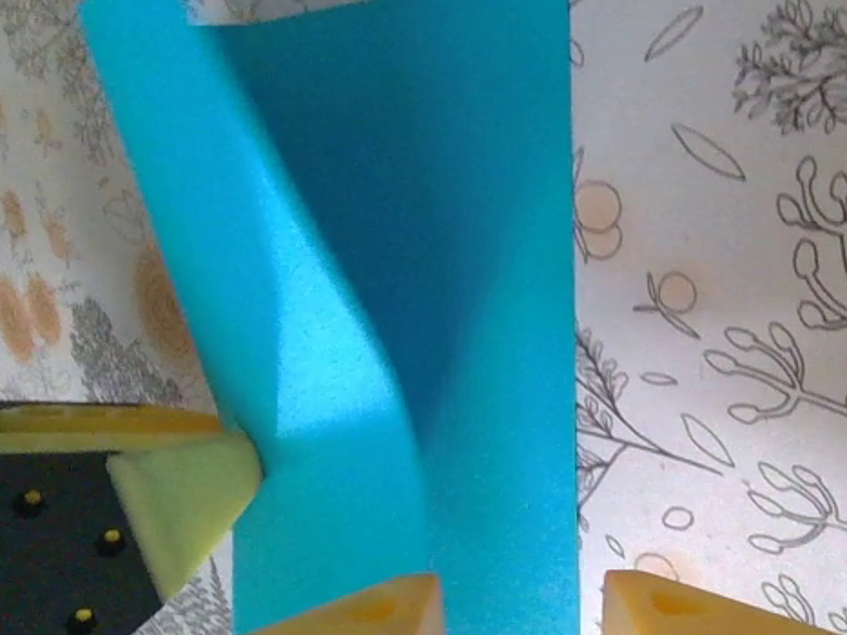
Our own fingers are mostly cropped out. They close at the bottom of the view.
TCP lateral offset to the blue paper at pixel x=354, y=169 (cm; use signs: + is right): -3.5
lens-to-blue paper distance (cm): 15.1
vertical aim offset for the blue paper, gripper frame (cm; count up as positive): +4.0
